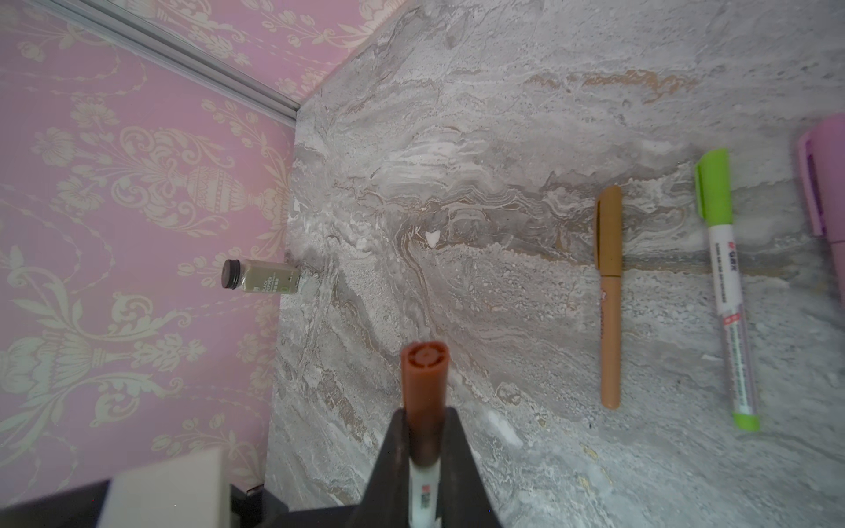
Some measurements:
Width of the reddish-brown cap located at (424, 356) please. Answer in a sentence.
To fit around the reddish-brown cap located at (424, 356), the fingers should spread 1.1 centimetres.

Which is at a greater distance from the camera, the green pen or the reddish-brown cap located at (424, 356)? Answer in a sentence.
Measured from the camera, the farther of the green pen and the reddish-brown cap located at (424, 356) is the green pen.

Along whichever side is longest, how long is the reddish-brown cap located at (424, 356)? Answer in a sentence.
The true length of the reddish-brown cap located at (424, 356), not its pixel size, is 3.5 centimetres.

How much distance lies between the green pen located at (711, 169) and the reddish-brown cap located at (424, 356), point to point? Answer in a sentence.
As the crow flies, the green pen located at (711, 169) to the reddish-brown cap located at (424, 356) is 20.1 centimetres.

